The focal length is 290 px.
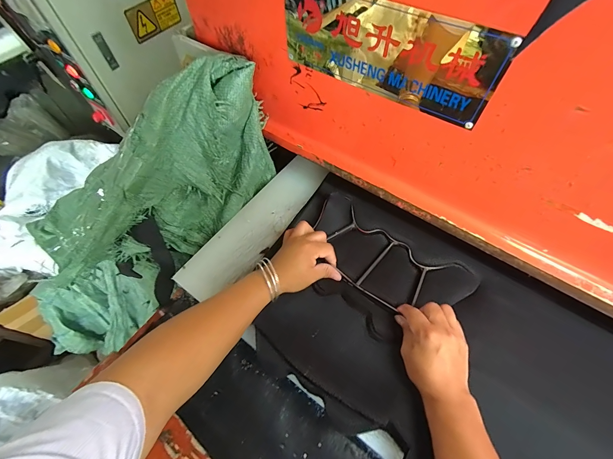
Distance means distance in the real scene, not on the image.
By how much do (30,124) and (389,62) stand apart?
1.948m

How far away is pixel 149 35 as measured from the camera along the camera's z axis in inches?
31.33

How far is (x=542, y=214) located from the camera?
0.368 m

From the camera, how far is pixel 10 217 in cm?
78.6

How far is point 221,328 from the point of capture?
1.221 ft

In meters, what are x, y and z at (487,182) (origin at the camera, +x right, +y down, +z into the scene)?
(0.240, -0.062, 0.383)

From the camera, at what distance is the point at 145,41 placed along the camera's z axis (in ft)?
2.619

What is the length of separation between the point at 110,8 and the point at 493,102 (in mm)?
863

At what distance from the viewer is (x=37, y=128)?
1.513 meters

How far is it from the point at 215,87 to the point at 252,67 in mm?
66

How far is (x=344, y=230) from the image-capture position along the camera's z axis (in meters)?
0.506

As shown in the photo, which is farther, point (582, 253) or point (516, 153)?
point (582, 253)

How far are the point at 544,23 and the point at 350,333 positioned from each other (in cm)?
38.5

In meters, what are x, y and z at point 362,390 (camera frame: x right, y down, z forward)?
(0.073, 0.212, 0.379)

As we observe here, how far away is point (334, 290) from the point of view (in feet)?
1.495

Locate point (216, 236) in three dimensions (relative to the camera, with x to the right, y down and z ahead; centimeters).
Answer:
(-16.5, 1.2, 53.0)

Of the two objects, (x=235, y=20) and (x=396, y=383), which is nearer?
(x=396, y=383)

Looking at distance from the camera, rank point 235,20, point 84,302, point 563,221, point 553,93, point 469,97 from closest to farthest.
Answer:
point 553,93 → point 469,97 → point 563,221 → point 235,20 → point 84,302

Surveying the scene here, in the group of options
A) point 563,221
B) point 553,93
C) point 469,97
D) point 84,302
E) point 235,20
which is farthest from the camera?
point 84,302

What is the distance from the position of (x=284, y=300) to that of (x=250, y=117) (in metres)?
0.319

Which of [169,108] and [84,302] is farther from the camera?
[84,302]

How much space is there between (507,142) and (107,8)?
0.896 metres

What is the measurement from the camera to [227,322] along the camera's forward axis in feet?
1.240
